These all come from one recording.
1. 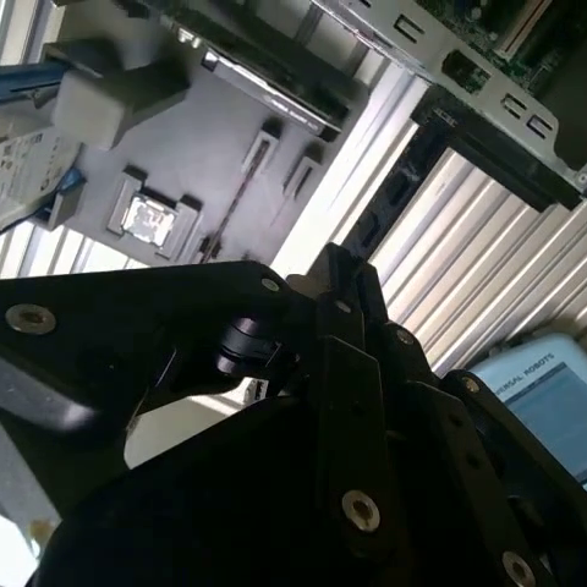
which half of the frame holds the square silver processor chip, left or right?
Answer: left
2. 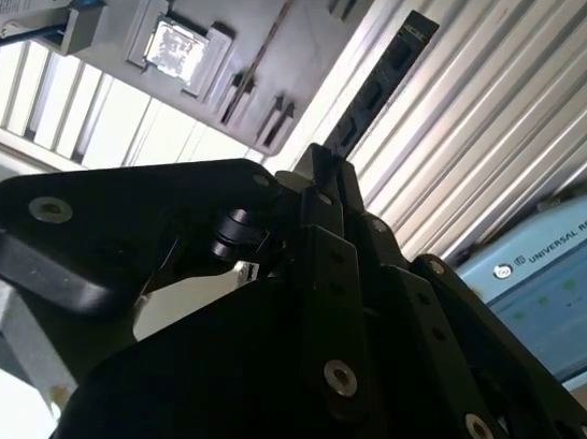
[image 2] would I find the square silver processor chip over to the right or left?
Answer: left
